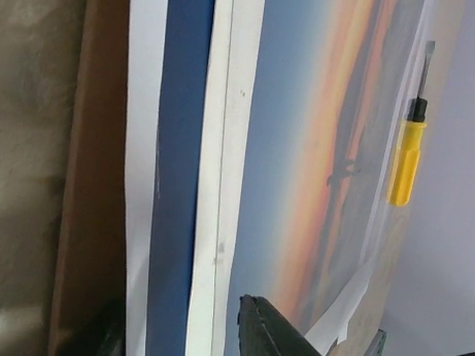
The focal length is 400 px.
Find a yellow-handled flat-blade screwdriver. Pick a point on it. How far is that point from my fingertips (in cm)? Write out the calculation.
Where the fingertips would meet: at (188, 320), depth ≈ 9.5 cm
Yellow-handled flat-blade screwdriver: at (409, 148), depth ≈ 34.5 cm
Ahead = object depth − fingertip depth = 34.5 − 9.5 = 25.0 cm
Right of the fingertips ≈ 19.4 cm
Down from the fingertips ≈ -5.9 cm
Distance = √(ahead² + right² + down²) = √(25.0² + 19.4² + (-5.9)²) = 32.2 cm
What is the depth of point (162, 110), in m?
0.09
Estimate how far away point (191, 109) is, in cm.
9.7
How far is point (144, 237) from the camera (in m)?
0.09
